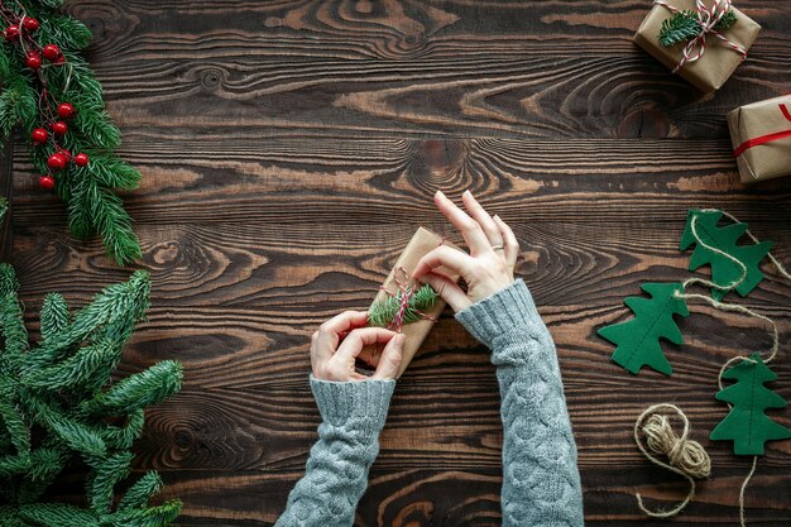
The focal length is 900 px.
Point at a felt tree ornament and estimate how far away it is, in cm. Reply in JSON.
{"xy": [648, 327], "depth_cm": 119.6}
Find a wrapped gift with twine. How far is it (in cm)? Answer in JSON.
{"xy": [408, 298], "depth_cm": 115.6}
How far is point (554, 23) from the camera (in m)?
1.23
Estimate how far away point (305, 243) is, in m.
1.21
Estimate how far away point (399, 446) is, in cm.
119.1
